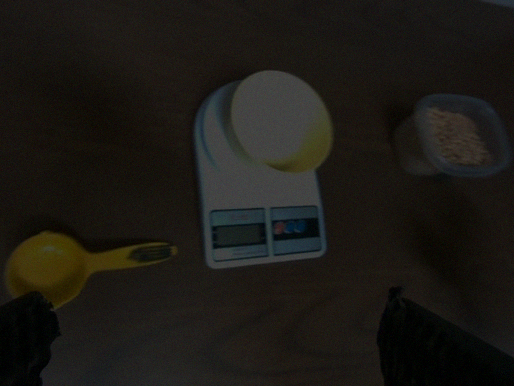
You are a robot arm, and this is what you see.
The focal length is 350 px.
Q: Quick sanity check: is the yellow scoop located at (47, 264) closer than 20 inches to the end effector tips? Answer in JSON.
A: {"value": true}
